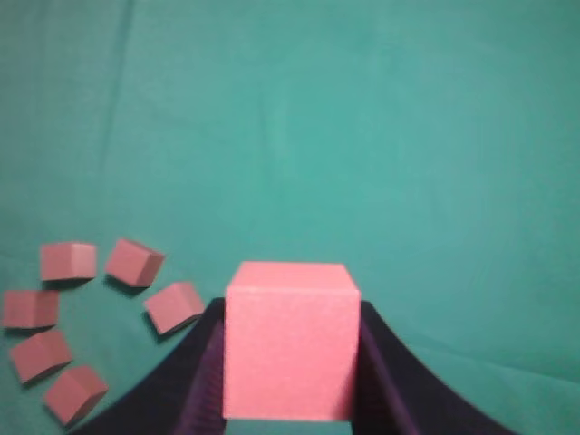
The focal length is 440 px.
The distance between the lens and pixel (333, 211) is 0.376 metres.
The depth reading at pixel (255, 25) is 0.416 metres.
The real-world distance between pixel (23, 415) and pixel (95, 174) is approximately 0.219 metres.
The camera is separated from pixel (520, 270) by 0.343 metres.
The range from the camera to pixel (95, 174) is 0.421 metres.
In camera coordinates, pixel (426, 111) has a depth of 0.376 metres.
